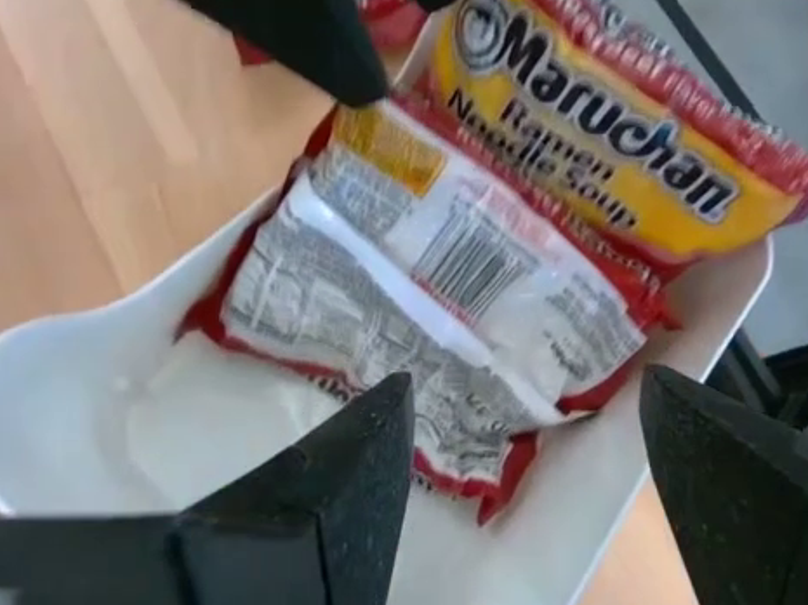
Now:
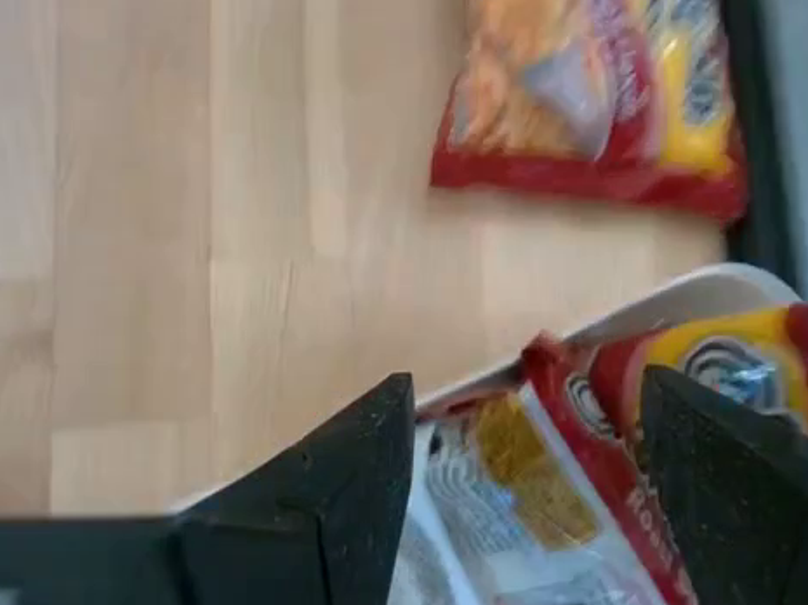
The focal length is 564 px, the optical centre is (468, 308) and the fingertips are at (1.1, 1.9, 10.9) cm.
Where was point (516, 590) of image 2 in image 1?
[422, 252]
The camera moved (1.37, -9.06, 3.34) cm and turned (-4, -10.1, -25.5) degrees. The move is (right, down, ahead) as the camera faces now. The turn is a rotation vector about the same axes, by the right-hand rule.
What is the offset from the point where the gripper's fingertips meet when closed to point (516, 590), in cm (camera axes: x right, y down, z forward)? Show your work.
In image 1: (422, 252)
Lens distortion: small
With the camera's turn undone = (422, 252) rotated by (4, 10.1, 25.5) degrees = (556, 220)
Parallax in y = 220 − 590 = -370 px
Pixels from centre = 220 − 308 = -88 px
Depth = (focal length × move down − pixels from centre × move ahead) ÷ parallax = (564 × (-9.06) − (-88) × 3.34) ÷ (-370) = (-5109.84 − (-293.92)) ÷ (-370) = -4815.92 ÷ (-370) = 13.0 cm
Right of the camera = (x − centre x) × depth ÷ focal length = (516 − 468) × 13.0 ÷ 564 = 1.1 cm
Down from the camera = (y − centre y) × depth ÷ focal length = (590 − 308) × 13.0 ÷ 564 = 6.5 cm
Offset = (right, down, depth) − fingertips = (1.1, 6.5, 13.0) − (1.1, 1.9, 10.9) = (0.0, 4.6, 2.1) cm
Between the fingers? no
